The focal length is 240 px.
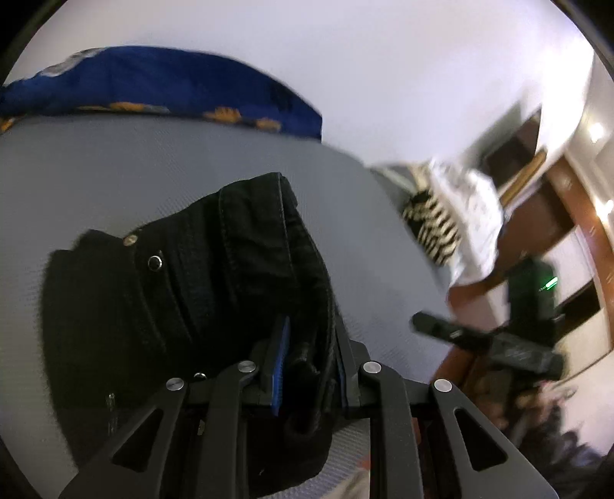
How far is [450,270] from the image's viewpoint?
2.580ft

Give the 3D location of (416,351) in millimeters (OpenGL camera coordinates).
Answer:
(190, -158, -357)

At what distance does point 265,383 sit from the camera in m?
0.075

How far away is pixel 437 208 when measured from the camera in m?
0.803

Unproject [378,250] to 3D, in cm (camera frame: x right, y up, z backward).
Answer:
(13.8, 1.7, -44.2)

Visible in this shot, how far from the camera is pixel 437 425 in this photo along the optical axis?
0.177 ft

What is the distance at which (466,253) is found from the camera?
88.6 cm

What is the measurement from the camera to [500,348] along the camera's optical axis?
118mm

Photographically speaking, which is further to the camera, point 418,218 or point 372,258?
point 418,218

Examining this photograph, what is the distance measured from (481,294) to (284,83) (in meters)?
2.969

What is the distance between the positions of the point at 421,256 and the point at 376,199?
0.188m

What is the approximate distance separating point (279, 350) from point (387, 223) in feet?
1.647

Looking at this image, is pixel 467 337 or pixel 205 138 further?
pixel 205 138

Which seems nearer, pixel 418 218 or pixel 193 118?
pixel 193 118

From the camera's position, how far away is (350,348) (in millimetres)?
93

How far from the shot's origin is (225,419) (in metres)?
0.054

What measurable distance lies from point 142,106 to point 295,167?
11.98 inches

